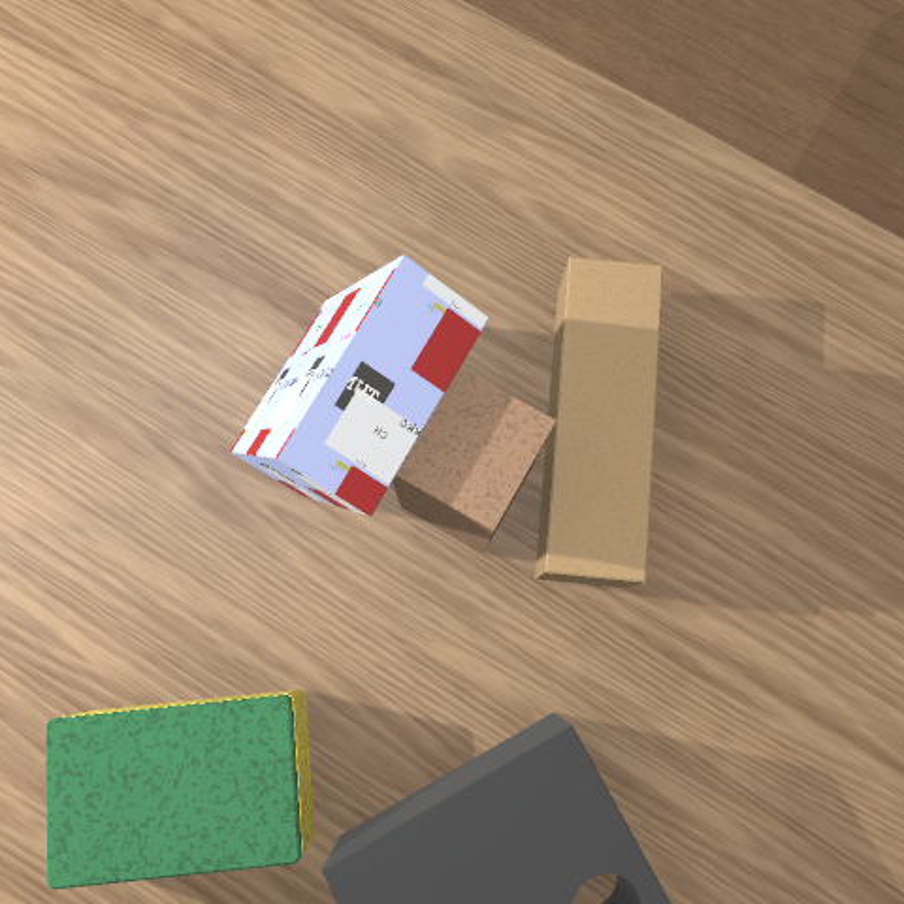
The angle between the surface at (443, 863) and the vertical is 90°.
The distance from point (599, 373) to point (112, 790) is 24.7 cm.
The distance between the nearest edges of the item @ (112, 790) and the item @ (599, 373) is 10.9 cm.
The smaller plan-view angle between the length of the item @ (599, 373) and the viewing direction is 4°.
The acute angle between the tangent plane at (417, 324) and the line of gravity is 66°.
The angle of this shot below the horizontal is 78°.
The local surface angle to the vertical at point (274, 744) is 90°.
